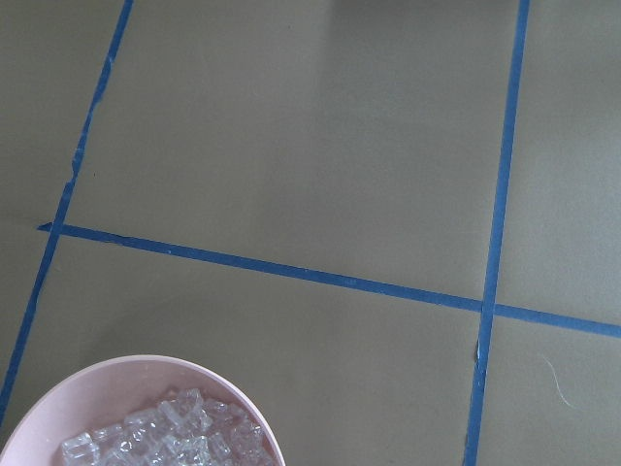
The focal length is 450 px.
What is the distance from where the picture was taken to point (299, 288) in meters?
0.402

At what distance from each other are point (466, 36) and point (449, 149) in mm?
121

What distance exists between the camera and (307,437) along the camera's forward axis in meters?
0.377

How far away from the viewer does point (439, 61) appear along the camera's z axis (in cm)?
43.9

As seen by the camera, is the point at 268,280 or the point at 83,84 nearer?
the point at 268,280

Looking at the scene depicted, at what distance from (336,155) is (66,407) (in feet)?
0.981

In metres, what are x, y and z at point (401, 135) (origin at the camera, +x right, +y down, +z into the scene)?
(0.085, -0.091, 0.425)

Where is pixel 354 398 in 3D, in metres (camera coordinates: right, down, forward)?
(0.036, 0.142, 0.381)

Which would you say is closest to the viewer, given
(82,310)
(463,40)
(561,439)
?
(561,439)

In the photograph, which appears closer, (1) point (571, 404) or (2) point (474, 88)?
(1) point (571, 404)

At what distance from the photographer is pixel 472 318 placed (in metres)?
0.389

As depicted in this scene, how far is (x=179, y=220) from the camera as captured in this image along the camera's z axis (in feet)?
1.378

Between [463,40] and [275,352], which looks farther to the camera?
[463,40]

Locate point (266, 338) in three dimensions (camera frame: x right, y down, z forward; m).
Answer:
(-0.040, 0.094, 0.394)

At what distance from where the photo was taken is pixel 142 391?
0.354 m

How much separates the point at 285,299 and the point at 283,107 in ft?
0.609

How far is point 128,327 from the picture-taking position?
1.320 ft

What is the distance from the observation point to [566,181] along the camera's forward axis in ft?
1.340

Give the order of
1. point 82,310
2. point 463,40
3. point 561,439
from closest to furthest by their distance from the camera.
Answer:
point 561,439
point 82,310
point 463,40

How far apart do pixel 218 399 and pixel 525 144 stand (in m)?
0.351

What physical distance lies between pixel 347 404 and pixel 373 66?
1.037 feet

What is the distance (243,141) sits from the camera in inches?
17.03

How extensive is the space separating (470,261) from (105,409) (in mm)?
326
